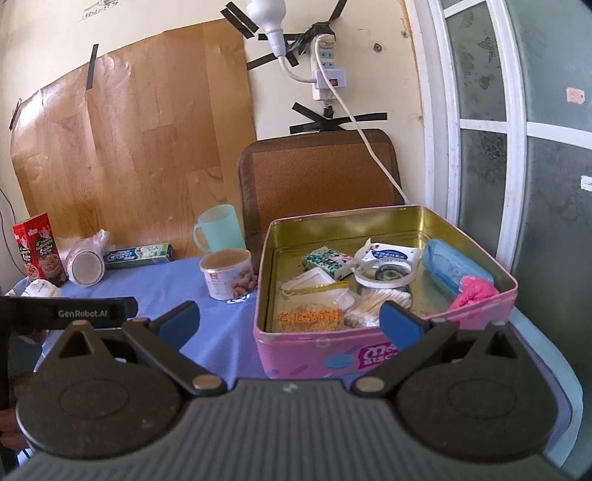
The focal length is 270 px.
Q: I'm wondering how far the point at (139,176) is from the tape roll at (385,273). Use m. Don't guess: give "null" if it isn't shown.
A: ~0.570 metres
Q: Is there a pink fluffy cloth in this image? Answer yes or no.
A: yes
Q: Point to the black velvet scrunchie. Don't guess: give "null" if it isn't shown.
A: null
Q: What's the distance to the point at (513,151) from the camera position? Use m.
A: ~0.313 metres
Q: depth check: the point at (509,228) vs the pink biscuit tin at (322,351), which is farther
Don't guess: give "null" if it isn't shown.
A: the point at (509,228)
